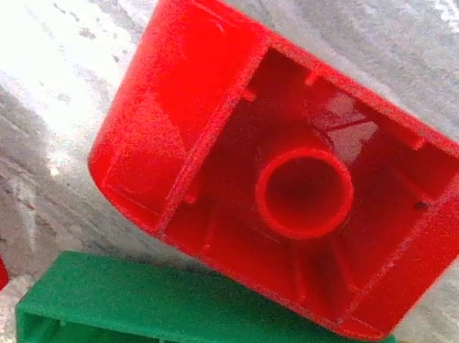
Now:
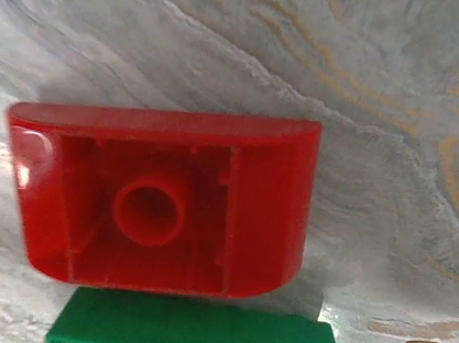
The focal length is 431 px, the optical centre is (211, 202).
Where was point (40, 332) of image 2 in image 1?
hidden
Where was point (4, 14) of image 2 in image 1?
out of view
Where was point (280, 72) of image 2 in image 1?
out of view
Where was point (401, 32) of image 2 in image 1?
out of view
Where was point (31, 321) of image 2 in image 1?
hidden
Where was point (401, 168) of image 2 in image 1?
out of view
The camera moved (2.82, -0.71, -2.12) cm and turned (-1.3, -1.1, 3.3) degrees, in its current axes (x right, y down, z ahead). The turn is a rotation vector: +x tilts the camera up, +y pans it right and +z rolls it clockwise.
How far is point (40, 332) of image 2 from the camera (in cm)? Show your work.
Same point in image 1: hidden, so can't triangulate
Depth by eye ~ 12.0 cm
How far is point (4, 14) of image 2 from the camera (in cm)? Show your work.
Same point in image 1: out of view, so can't triangulate
Depth by eye ~ 8.8 cm
